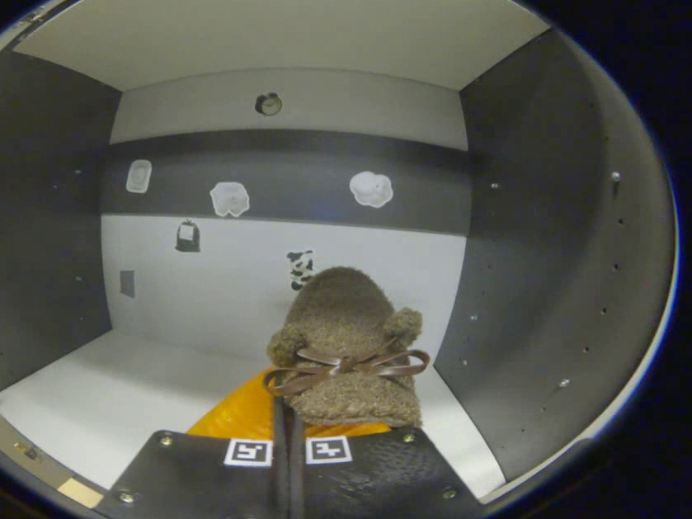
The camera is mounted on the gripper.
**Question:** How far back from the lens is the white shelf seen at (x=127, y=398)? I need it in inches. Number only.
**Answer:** 6.7

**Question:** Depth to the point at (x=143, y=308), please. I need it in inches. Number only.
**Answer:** 11.2

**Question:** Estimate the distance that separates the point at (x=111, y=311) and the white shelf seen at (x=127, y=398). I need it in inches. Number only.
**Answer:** 7.4

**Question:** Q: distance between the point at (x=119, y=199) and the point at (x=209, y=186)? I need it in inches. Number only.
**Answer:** 5.6

